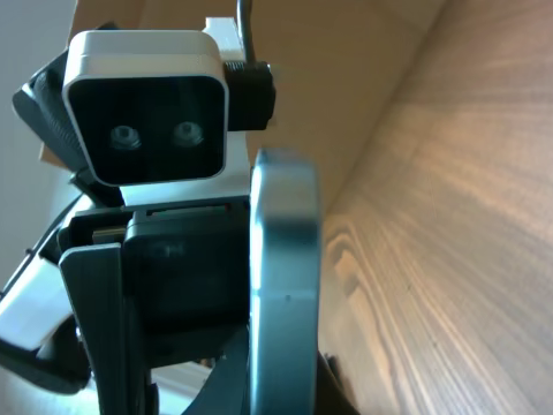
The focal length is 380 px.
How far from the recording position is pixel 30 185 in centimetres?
255.4

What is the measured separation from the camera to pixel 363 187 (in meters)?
0.834

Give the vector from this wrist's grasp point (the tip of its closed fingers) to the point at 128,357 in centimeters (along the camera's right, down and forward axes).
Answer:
(-4.2, 0.8, 1.2)

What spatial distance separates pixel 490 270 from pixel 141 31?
0.432m

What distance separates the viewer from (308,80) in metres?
0.871

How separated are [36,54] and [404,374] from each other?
106.93 inches

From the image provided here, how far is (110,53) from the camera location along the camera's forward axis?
0.313ft

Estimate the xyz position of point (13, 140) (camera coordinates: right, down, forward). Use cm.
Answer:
(-174.0, -44.5, 244.7)

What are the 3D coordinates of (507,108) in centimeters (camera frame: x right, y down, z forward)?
(30.7, -13.1, 49.3)

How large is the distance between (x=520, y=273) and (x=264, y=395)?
1.320 feet

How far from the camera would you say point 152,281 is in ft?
0.445

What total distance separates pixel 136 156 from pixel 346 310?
629mm

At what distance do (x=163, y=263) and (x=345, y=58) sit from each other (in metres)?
0.838

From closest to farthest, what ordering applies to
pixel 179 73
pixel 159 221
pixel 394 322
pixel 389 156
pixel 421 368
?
pixel 179 73
pixel 159 221
pixel 421 368
pixel 394 322
pixel 389 156

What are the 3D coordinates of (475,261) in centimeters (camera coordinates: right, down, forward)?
(23.5, 6.3, 44.0)

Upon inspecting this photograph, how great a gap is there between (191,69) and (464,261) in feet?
1.478

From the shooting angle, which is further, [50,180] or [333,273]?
[50,180]

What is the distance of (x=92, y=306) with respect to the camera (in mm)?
108

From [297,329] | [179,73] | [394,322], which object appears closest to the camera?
[297,329]

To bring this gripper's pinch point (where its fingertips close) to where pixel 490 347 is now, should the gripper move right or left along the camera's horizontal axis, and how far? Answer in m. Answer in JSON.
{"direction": "right", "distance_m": 0.216}

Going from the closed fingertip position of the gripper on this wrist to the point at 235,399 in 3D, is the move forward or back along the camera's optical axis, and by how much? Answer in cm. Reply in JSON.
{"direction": "back", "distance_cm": 3.3}

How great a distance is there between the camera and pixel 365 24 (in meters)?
0.843

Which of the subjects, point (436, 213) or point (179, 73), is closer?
point (179, 73)

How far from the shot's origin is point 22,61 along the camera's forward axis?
7.554ft

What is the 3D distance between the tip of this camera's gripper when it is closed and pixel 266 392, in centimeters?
3.2

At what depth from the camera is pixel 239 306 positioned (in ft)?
0.490

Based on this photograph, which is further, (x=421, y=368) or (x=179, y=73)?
(x=421, y=368)
